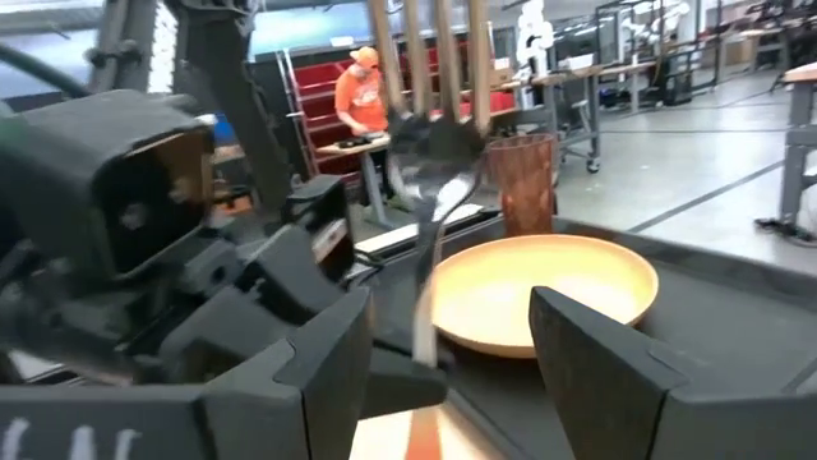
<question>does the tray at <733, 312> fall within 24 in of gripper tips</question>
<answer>Yes</answer>
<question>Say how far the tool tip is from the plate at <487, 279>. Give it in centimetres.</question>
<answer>41 cm</answer>
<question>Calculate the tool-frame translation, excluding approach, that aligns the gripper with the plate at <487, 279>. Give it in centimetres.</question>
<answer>Right: 8 cm; down: 18 cm</answer>
